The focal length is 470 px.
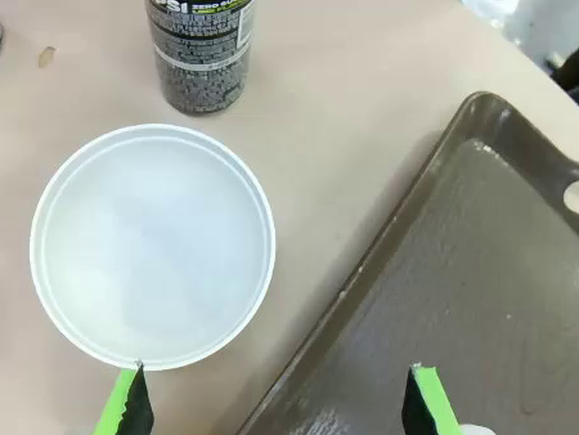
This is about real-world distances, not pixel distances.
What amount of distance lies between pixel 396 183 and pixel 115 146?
163mm

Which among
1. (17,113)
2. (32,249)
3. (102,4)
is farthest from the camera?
(102,4)

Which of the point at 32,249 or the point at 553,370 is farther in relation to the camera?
the point at 553,370

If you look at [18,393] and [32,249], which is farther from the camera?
[18,393]

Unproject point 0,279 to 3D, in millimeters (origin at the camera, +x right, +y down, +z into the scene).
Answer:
(-163, 33, 227)

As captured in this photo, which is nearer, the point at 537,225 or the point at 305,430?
the point at 305,430

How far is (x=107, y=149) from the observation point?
210 mm

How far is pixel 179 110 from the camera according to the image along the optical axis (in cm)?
26.4

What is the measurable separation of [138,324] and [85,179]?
8.2 cm

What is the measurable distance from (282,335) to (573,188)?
0.237 m

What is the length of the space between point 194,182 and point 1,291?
0.418ft

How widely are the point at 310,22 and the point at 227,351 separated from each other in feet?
0.707

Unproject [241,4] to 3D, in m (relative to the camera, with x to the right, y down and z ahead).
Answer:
(-0.019, -0.088, 0.178)

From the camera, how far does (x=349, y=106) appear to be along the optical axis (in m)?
0.285

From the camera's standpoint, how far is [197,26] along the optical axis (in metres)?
0.180

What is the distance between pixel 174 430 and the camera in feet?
0.738

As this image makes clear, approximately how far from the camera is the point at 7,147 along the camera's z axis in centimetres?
24.4

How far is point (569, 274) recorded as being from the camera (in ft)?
0.924

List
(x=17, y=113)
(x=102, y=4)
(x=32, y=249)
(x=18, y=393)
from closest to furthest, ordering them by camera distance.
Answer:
(x=32, y=249) → (x=18, y=393) → (x=17, y=113) → (x=102, y=4)

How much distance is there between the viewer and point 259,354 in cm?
24.2

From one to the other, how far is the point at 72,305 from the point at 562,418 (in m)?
0.310

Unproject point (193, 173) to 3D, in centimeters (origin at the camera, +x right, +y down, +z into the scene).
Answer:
(-4.8, -2.3, 23.1)

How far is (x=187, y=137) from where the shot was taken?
213 millimetres
